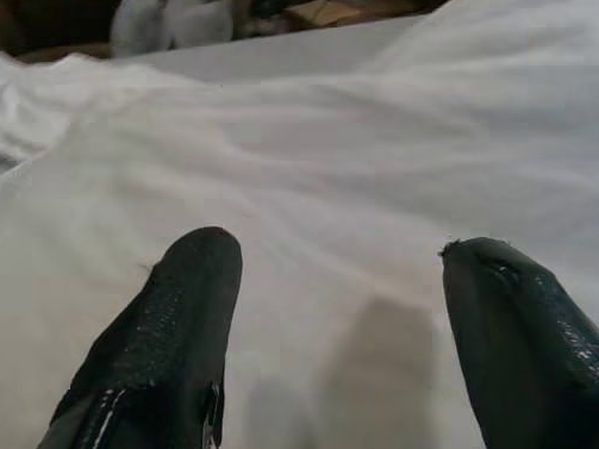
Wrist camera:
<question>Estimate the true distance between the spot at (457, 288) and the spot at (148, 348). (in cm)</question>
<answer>6.1 centimetres</answer>
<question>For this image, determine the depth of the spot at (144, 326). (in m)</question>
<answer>Approximately 0.067 metres.</answer>
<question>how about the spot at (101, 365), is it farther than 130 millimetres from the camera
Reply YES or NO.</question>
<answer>NO</answer>
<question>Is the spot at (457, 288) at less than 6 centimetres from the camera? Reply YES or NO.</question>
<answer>NO</answer>
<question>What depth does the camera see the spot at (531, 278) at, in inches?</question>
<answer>About 3.0 inches from the camera.</answer>
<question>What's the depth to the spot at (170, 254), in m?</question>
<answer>I'd estimate 0.085 metres.</answer>
